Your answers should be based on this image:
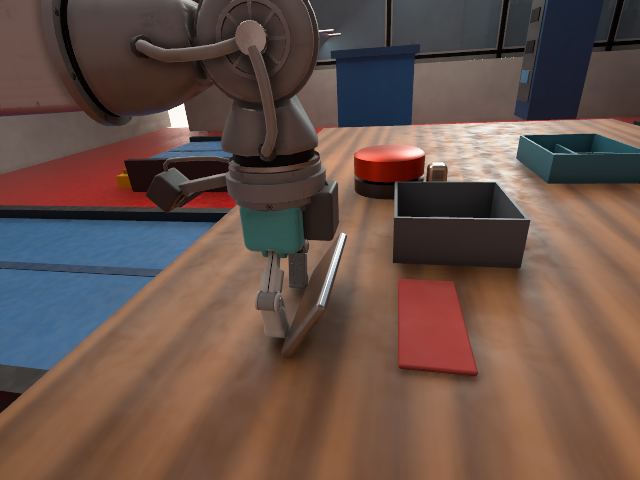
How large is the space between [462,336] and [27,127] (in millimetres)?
6697

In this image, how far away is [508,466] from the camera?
0.18 meters

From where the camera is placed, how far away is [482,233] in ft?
1.11

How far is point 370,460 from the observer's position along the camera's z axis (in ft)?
0.61

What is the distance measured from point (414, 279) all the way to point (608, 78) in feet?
24.71

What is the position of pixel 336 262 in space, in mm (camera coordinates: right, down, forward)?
(13, 17, 279)

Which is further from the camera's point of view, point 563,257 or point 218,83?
point 563,257

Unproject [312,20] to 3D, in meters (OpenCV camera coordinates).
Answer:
(-0.004, -0.116, 0.190)

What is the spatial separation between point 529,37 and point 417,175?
223.87 inches

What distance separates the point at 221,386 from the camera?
0.24 m

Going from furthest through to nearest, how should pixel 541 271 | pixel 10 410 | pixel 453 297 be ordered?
1. pixel 541 271
2. pixel 453 297
3. pixel 10 410

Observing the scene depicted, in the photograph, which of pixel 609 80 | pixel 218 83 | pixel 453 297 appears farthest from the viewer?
pixel 609 80

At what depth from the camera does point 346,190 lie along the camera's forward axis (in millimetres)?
594

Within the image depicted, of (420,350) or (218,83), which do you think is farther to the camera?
(420,350)

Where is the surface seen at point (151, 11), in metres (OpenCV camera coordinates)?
(-0.086, -0.117, 0.185)

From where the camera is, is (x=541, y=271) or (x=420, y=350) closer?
(x=420, y=350)

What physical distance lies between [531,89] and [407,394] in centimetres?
567.5

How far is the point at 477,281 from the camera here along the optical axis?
1.081 ft

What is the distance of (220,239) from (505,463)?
0.36 meters

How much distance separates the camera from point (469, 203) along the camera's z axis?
0.44m

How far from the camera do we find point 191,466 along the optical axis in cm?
18.9

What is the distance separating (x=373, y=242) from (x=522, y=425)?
0.24 m

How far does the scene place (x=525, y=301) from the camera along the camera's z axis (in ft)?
0.98
